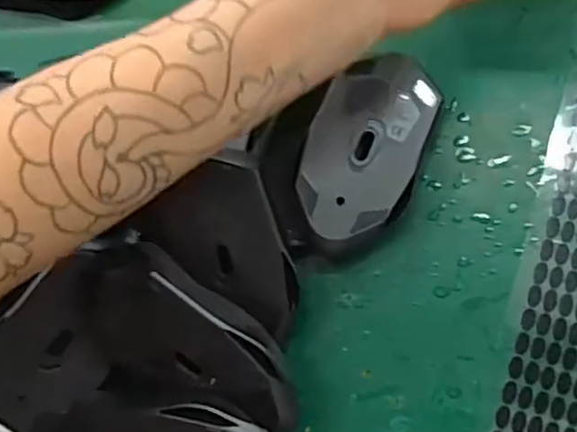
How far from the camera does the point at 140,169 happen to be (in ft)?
0.928

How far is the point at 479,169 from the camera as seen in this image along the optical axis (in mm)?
357

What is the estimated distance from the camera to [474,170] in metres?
0.358

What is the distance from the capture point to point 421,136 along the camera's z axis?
13.68 inches

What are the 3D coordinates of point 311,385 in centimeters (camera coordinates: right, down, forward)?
(1.4, 8.9, 36.3)

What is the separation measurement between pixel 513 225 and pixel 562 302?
0.047m

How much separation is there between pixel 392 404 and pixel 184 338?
111 mm

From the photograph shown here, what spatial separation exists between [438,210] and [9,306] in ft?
0.761

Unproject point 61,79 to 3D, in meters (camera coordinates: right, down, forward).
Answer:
(-0.089, -0.055, 0.272)

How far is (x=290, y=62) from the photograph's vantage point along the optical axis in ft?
0.906

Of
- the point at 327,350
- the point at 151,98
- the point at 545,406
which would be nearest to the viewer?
the point at 151,98

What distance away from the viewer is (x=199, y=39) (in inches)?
10.47

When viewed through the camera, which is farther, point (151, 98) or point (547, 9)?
point (547, 9)

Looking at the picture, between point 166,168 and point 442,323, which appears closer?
point 166,168

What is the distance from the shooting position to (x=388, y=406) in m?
0.350

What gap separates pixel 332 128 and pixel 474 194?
0.086 m

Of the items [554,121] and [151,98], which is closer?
[151,98]

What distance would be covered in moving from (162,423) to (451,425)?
0.142m

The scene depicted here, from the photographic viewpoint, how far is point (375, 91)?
0.351 meters

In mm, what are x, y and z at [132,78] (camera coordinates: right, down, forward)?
(-60, -55, 269)

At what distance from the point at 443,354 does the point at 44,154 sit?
0.213 metres

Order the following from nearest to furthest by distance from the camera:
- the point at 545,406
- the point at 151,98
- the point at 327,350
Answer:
the point at 151,98 < the point at 545,406 < the point at 327,350

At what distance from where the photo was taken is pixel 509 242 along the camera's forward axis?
13.57 inches
